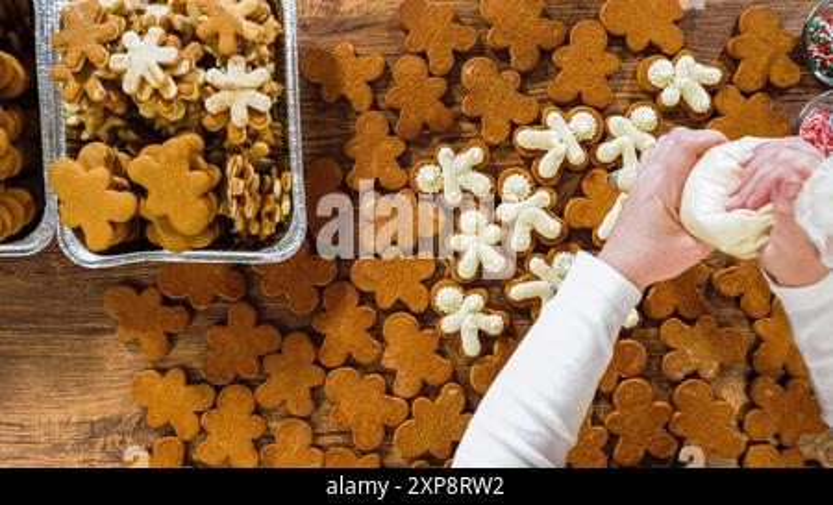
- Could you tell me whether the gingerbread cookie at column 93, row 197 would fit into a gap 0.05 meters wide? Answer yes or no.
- No
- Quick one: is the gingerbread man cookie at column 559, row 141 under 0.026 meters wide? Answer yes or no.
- No
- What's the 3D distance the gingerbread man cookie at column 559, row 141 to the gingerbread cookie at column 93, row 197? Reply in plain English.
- I'd say 0.412 meters.
